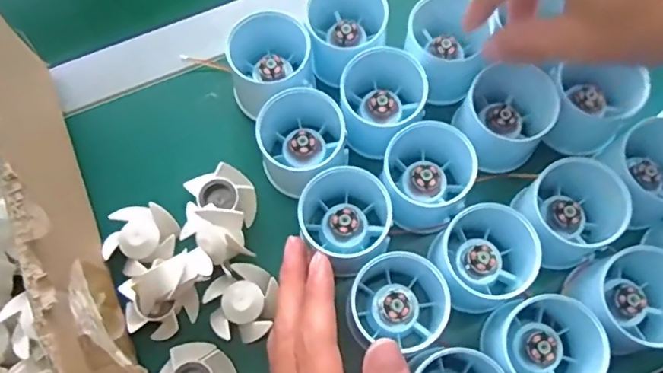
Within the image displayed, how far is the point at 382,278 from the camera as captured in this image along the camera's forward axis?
0.334 m

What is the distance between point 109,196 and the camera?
35.7 centimetres

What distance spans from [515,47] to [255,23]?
170mm

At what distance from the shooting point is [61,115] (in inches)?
14.19

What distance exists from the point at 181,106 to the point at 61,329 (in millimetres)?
197

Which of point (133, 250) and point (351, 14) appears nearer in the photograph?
point (133, 250)

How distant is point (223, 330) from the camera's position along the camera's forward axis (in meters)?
0.315

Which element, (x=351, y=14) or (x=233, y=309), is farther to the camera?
(x=351, y=14)

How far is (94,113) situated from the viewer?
1.230 ft

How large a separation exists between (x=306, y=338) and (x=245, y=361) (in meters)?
0.086

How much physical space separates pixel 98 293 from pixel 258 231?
9.9 cm

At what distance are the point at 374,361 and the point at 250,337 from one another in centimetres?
10.9

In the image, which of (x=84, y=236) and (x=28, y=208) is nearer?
(x=28, y=208)

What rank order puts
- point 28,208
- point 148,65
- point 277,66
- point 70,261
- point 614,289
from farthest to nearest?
point 148,65 > point 277,66 > point 614,289 > point 70,261 > point 28,208

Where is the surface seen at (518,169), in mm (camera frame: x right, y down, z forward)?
(120, -11, 355)

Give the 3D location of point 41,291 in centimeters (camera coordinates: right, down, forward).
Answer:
(-11.6, 4.2, 22.0)

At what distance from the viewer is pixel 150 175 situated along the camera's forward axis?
1.202 ft

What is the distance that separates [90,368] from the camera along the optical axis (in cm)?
23.6

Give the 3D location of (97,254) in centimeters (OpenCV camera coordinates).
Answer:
(-13.6, 4.0, 32.1)

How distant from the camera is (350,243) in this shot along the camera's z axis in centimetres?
32.8

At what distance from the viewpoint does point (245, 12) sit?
38.8 cm

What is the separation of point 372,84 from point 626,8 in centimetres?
16.6

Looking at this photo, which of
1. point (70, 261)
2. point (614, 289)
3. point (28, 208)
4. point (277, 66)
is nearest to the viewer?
point (28, 208)
